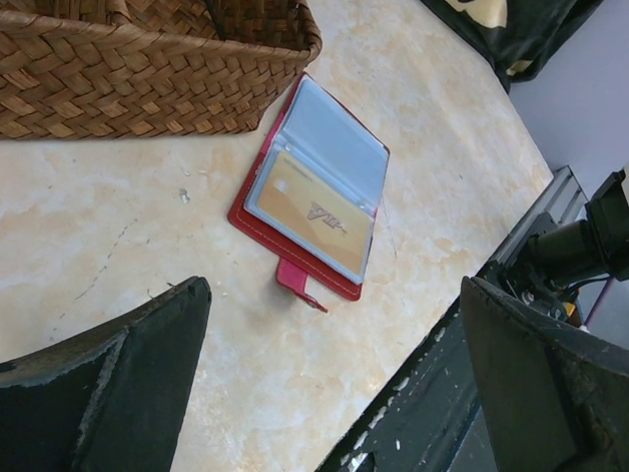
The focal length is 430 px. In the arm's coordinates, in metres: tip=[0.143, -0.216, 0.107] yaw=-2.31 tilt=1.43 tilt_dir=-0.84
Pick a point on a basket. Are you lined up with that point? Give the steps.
Basket: at (68, 65)
Going straight down, the gripper lands at: (211, 349)
Offset right in the image ≈ -0.098 m
Offset up in the image ≈ 0.080 m
Image right, in the arm's axes = (cos(yaw), sin(yaw)) = (cos(-2.31), sin(-2.31)) = (-0.674, -0.739)
Image up, in the arm's axes = (-sin(yaw), cos(yaw)) = (0.739, -0.674)
Move = offset right · image right + offset up · image up = -0.098 · (-0.674, -0.739) + 0.080 · (0.739, -0.674) = (0.125, 0.019) m
Target = tip + move = (0.143, -0.216) + (0.125, 0.019) = (0.268, -0.197) m
Length of the move = √(0.125² + 0.019²) = 0.126 m
Lined up (within 0.02 m)? 0.126 ≥ 0.02, so no
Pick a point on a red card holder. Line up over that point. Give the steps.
Red card holder: at (300, 266)
Going straight down, the gripper lands at: (211, 349)
Offset right in the image ≈ 0.048 m
Offset up in the image ≈ 0.060 m
Image right, in the arm's axes = (cos(yaw), sin(yaw)) = (cos(-2.31), sin(-2.31)) = (-0.674, -0.739)
Image up, in the arm's axes = (-sin(yaw), cos(yaw)) = (0.739, -0.674)
Move = offset right · image right + offset up · image up = 0.048 · (-0.674, -0.739) + 0.060 · (0.739, -0.674) = (0.012, -0.076) m
Target = tip + move = (0.143, -0.216) + (0.012, -0.076) = (0.155, -0.292) m
Length of the move = √(0.012² + (-0.076)²) = 0.077 m
Lined up to begin with (within 0.02 m)? 0.077 ≥ 0.02, so no
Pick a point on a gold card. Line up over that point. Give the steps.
Gold card: at (298, 200)
Going straight down, the gripper lands at: (211, 349)
Offset right in the image ≈ 0.040 m
Offset up in the image ≈ 0.101 m
Image right, in the arm's axes = (cos(yaw), sin(yaw)) = (cos(-2.31), sin(-2.31)) = (-0.674, -0.739)
Image up, in the arm's axes = (-sin(yaw), cos(yaw)) = (0.739, -0.674)
Move = offset right · image right + offset up · image up = 0.040 · (-0.674, -0.739) + 0.101 · (0.739, -0.674) = (0.048, -0.098) m
Target = tip + move = (0.143, -0.216) + (0.048, -0.098) = (0.191, -0.314) m
Length of the move = √(0.048² + (-0.098)²) = 0.109 m
Lined up to begin with (within 0.02 m)? 0.109 ≥ 0.02, so no
